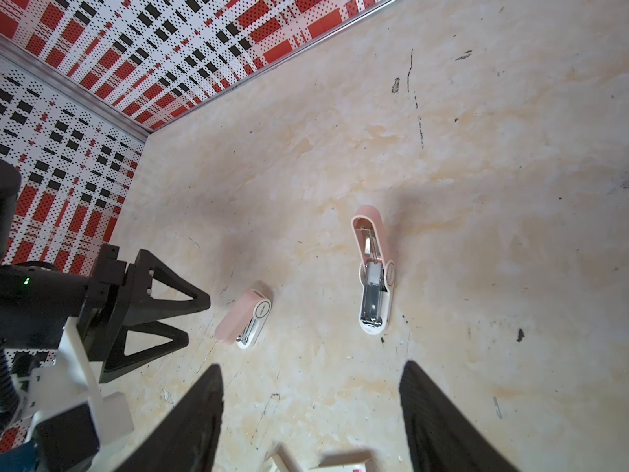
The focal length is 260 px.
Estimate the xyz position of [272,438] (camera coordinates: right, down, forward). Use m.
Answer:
(-0.044, 0.196, 0.277)

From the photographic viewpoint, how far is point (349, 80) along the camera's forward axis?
15.13 inches

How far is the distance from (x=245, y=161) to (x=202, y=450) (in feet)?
1.413

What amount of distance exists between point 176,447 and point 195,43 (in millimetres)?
685

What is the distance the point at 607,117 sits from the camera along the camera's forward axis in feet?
0.696

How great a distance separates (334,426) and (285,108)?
423mm

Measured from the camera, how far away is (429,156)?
282 millimetres

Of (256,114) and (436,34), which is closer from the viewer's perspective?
(436,34)

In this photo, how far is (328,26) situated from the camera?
0.489m

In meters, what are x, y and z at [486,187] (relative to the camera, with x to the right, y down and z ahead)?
(0.156, -0.041, 0.242)

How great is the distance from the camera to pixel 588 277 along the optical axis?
0.624 ft

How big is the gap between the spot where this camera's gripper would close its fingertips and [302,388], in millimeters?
207

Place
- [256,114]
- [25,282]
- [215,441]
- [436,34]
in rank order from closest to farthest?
[215,441] → [25,282] → [436,34] → [256,114]

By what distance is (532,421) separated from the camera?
18.3 cm

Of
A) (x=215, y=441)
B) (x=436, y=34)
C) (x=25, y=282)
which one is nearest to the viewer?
(x=215, y=441)

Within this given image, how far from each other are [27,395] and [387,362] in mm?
262

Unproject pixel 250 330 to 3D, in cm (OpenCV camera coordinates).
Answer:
(-7.8, 10.8, 32.4)

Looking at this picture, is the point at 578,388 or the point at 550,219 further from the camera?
the point at 550,219

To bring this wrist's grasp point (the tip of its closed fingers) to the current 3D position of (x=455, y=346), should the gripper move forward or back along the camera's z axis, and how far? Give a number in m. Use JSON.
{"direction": "forward", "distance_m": 0.123}

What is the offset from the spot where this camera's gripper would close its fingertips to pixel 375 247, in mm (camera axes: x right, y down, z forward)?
(59, -38, 151)

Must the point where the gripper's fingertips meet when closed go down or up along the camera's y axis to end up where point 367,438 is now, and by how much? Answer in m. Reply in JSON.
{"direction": "down", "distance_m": 0.114}

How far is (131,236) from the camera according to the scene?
613 millimetres

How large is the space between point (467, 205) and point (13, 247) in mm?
884

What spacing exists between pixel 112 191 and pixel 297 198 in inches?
26.75

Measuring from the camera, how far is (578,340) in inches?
7.22

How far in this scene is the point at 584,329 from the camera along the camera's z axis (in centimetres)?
18.3

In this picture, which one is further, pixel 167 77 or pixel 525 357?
pixel 167 77
